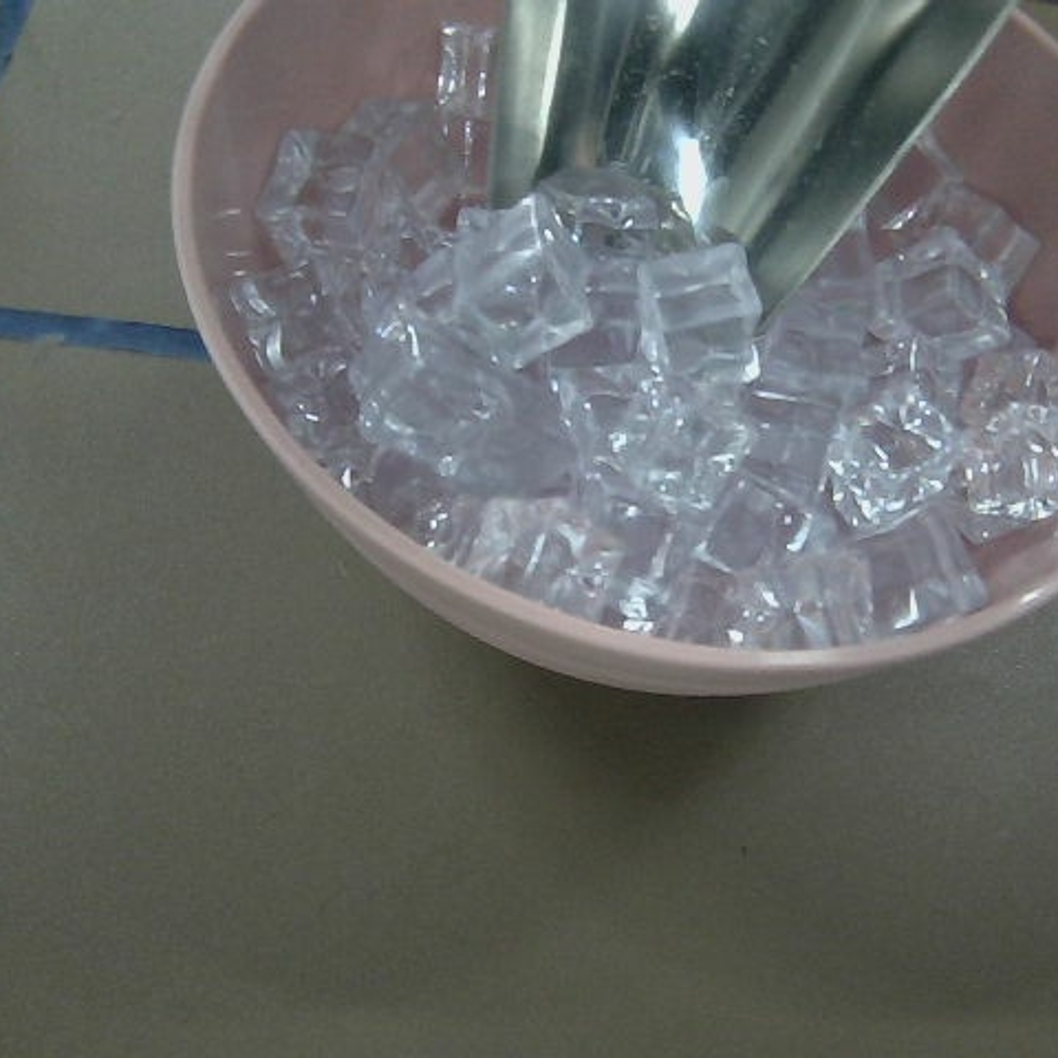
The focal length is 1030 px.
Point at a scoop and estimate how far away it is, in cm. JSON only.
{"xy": [774, 111], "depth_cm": 22.5}
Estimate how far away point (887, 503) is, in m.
0.221
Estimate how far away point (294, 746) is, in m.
0.239
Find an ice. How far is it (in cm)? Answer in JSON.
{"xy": [702, 303], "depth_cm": 22.5}
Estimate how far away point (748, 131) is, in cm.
23.0
